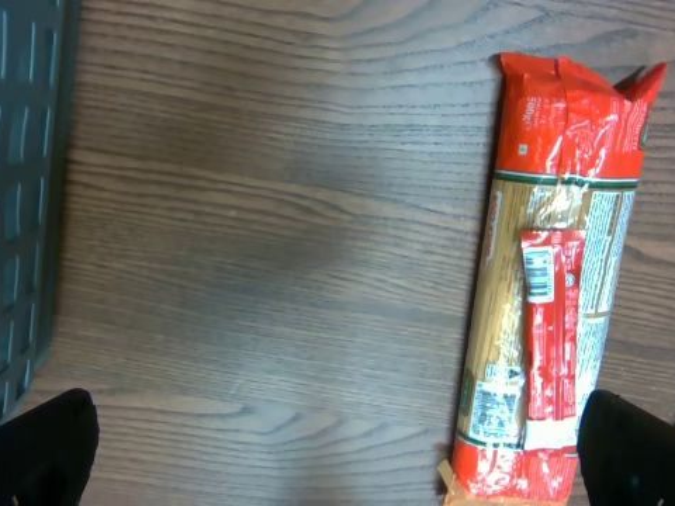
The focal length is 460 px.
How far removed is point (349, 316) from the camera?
0.31 m

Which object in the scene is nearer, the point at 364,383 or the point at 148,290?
the point at 148,290

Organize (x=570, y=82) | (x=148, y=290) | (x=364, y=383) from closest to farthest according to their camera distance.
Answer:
(x=570, y=82) < (x=148, y=290) < (x=364, y=383)

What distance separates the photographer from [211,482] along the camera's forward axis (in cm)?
34.6

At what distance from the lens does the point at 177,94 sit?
0.27m

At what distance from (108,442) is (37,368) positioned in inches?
3.12

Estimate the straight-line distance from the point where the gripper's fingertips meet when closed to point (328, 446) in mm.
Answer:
267

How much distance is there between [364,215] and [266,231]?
2.51 inches

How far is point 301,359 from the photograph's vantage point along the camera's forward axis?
31.9 cm

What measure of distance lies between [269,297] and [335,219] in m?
0.07

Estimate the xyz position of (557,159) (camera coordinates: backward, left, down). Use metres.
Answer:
(-0.251, -0.120, -0.051)

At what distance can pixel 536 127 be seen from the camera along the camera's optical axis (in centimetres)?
25.1

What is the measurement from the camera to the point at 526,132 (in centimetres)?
25.4

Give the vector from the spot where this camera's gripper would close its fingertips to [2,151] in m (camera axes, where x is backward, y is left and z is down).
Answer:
(-0.114, 0.154, -0.081)

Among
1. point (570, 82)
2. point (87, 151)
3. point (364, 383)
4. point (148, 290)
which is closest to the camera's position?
point (570, 82)

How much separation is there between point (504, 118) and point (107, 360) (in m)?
0.30

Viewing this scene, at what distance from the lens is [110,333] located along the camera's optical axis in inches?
12.26

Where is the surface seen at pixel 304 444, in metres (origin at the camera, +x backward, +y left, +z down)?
(-0.338, 0.025, 0.143)

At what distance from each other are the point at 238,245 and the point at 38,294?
0.13m

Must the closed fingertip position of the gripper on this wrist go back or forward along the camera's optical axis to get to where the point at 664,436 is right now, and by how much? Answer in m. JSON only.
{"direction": "back", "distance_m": 0.024}

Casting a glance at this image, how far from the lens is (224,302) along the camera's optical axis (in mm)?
306

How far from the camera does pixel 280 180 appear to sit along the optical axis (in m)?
0.28

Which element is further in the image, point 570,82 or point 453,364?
point 453,364

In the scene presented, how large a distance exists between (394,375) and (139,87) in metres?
0.25

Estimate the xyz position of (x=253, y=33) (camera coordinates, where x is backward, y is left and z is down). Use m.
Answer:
(-0.262, 0.048, -0.127)

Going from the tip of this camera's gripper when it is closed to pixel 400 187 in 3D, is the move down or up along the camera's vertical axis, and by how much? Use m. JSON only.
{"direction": "up", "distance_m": 0.075}
